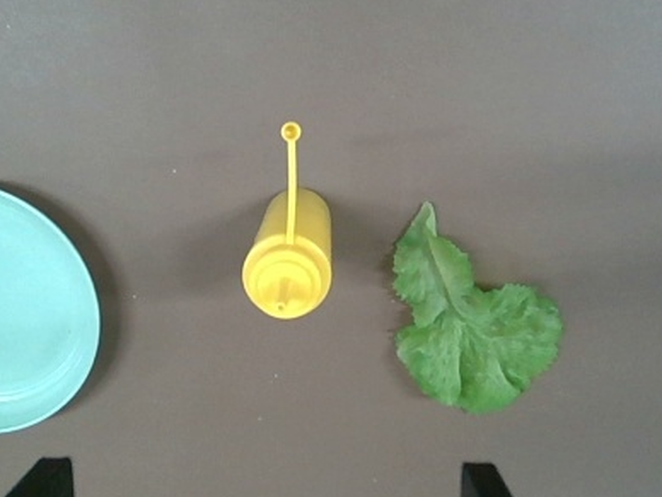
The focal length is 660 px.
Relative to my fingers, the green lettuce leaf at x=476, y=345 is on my right.
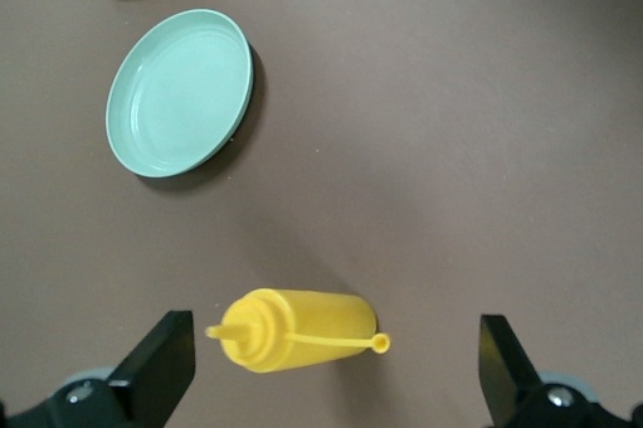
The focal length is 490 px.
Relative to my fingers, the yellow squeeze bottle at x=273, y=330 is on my left.
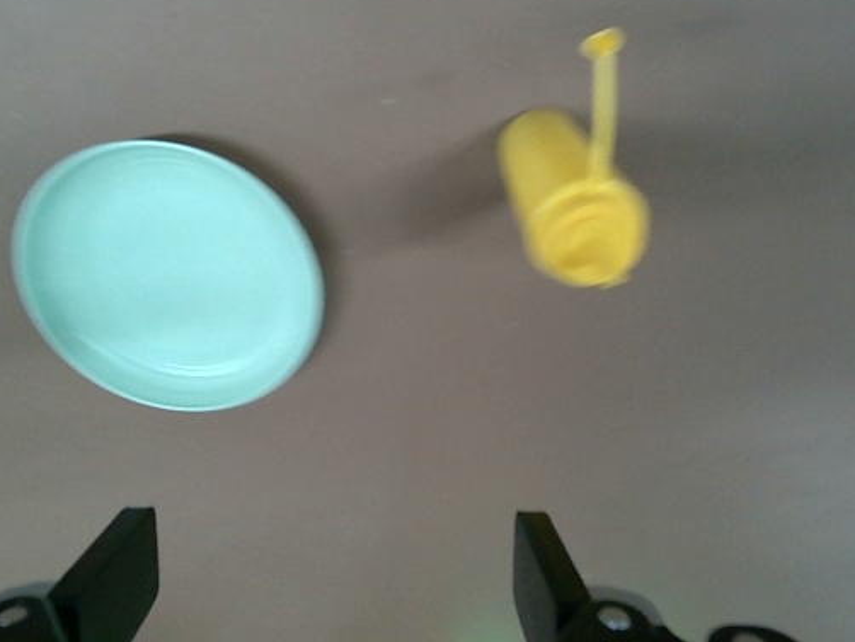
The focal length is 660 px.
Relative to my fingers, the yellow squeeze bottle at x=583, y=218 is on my right.
